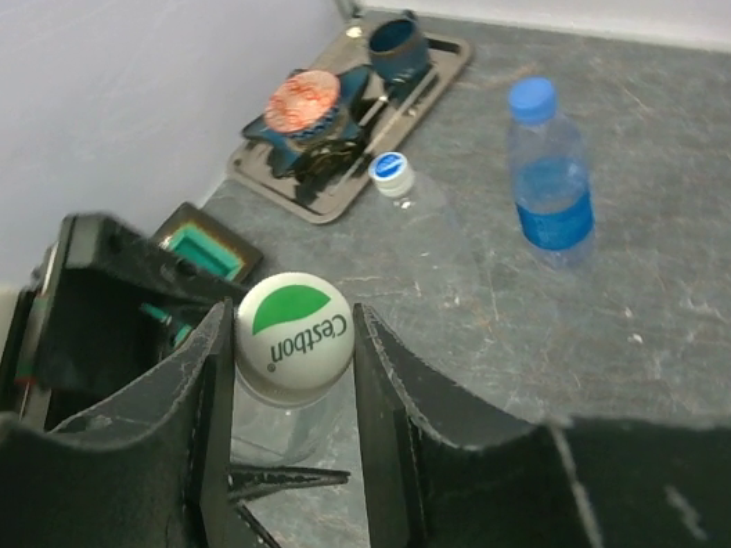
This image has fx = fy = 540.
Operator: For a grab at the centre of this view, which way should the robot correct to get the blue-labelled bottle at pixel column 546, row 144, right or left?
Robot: Right.
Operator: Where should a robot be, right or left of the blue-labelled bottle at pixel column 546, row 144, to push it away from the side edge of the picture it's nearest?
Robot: Right.
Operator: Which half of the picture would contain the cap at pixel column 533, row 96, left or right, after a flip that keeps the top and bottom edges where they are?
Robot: Left.
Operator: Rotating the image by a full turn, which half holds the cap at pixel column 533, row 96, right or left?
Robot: Right.
